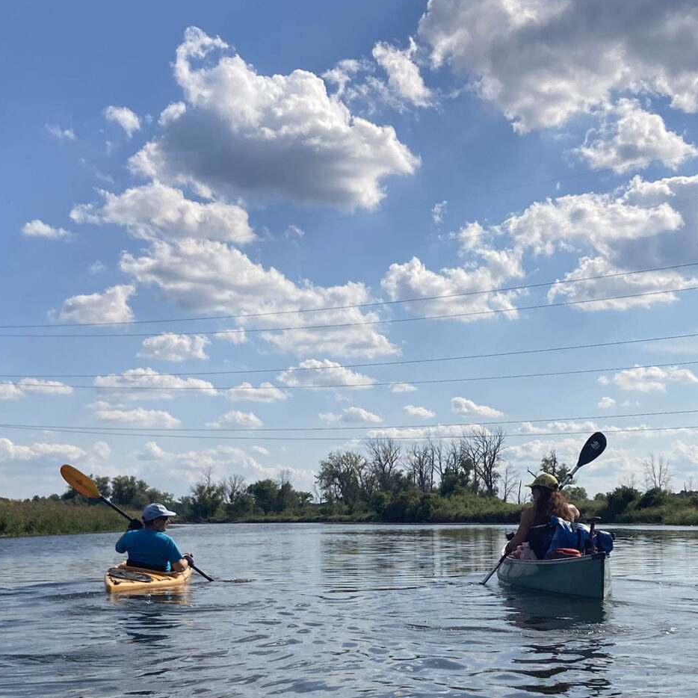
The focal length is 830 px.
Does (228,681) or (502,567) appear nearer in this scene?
(228,681)

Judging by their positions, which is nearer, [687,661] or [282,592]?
[687,661]

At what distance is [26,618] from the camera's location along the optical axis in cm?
1170

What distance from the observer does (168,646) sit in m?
9.20

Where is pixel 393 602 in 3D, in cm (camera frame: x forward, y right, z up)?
(1364, 73, -416)

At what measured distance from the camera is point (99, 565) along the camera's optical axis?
22.9 metres

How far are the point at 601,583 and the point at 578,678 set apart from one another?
5570 millimetres

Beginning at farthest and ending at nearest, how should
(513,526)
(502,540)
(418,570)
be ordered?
(513,526)
(502,540)
(418,570)

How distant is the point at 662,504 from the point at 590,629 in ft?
178

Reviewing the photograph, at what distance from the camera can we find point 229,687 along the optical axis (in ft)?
23.1

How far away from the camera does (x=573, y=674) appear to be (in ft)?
24.8

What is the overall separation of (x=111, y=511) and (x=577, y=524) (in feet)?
147

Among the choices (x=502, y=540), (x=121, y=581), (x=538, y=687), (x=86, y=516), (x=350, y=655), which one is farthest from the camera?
(x=86, y=516)

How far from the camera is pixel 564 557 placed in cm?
1339

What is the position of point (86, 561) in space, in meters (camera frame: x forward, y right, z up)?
(24.47, -7.75, -6.28)

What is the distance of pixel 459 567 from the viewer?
69.8 ft

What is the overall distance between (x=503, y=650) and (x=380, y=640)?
1507 mm

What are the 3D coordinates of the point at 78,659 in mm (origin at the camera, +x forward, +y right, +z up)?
(8336, -2720, -3119)

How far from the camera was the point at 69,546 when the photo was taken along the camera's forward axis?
32341 millimetres

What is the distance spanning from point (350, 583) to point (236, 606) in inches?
186

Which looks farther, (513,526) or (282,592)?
(513,526)

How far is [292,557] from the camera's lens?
2722 centimetres

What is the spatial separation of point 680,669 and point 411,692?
2701mm
